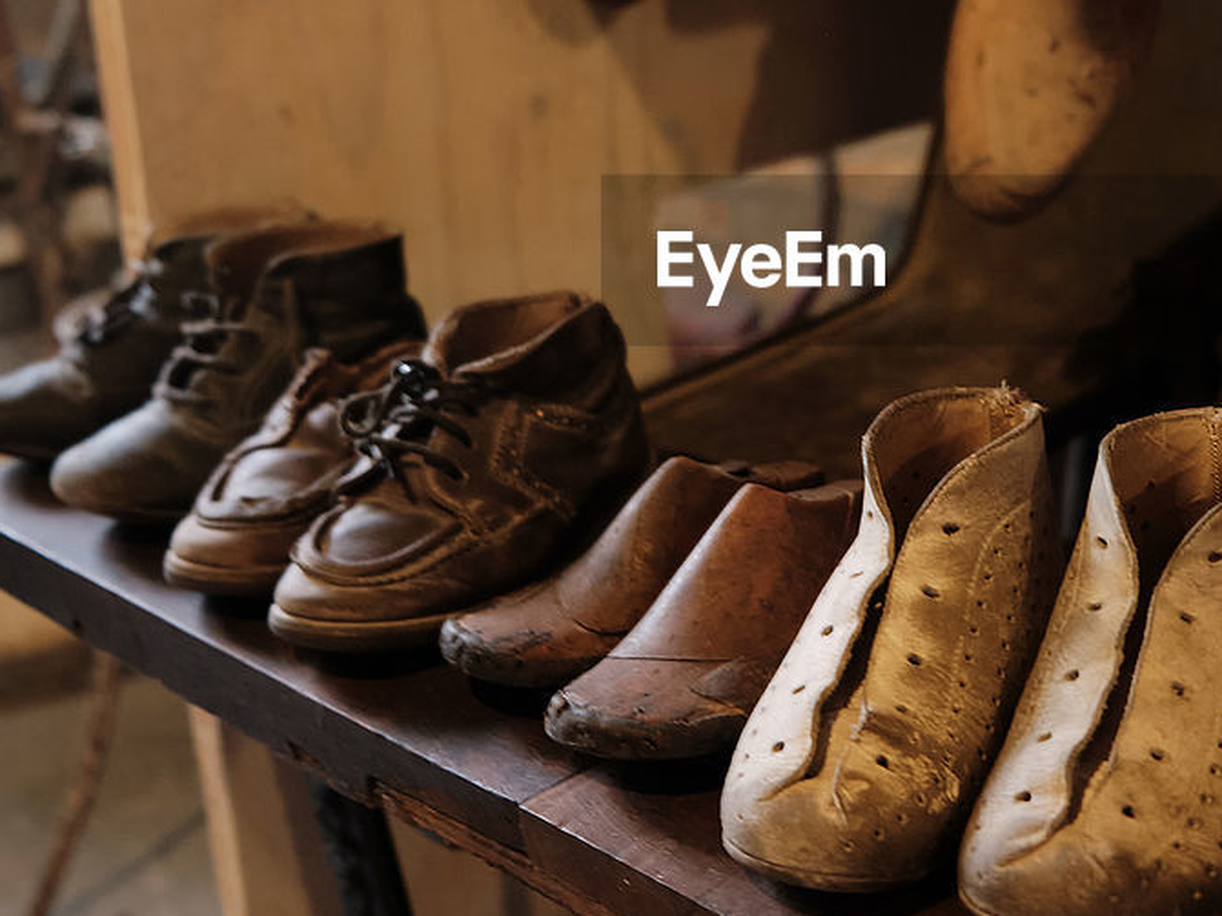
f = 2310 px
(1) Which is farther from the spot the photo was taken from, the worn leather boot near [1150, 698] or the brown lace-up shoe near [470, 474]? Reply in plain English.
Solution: That's the brown lace-up shoe.
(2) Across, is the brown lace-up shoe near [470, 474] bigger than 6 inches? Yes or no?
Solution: no
